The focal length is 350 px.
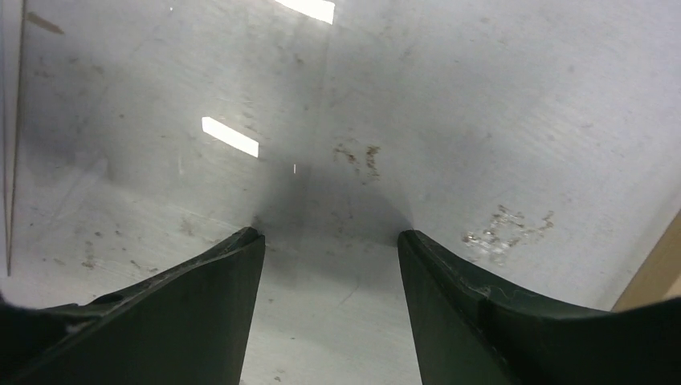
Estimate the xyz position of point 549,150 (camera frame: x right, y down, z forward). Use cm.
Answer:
(8.2, -1.6, 13.3)

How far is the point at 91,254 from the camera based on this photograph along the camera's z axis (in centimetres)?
15.8

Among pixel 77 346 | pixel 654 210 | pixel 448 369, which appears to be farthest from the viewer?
pixel 654 210

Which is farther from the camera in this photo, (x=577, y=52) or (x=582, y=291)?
(x=582, y=291)

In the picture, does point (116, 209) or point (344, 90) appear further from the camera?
point (116, 209)

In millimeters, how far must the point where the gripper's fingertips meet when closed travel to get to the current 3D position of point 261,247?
29

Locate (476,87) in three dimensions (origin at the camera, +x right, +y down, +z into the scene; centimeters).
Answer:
(5.0, -3.8, 12.5)

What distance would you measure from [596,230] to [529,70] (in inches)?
3.00

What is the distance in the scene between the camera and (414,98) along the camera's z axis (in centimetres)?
12.7

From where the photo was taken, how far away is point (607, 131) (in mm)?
130

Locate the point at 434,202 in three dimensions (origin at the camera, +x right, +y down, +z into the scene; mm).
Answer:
(40, 4, 143)

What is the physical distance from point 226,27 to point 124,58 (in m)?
0.040

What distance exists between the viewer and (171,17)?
0.391 ft

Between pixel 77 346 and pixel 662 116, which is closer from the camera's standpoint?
pixel 77 346

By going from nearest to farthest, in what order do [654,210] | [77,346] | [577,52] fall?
1. [77,346]
2. [577,52]
3. [654,210]

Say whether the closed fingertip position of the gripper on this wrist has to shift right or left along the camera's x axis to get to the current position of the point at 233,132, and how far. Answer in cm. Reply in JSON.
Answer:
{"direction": "left", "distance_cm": 3.7}

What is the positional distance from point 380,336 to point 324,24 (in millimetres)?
141

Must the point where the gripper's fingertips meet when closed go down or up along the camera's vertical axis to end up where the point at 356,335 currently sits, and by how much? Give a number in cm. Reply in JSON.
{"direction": "down", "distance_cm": 5.3}

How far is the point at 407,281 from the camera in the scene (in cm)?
13.6

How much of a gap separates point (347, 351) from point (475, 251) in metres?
0.082

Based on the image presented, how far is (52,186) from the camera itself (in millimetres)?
145

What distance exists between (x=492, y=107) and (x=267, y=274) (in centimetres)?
11.7

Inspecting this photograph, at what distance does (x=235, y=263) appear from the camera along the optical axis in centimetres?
10.8

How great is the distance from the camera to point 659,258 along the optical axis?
14.7cm

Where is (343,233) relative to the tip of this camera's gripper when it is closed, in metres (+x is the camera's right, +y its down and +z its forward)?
(0.005, 0.000, 0.001)

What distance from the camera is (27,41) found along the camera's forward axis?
0.123 metres

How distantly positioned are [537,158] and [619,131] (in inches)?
1.20
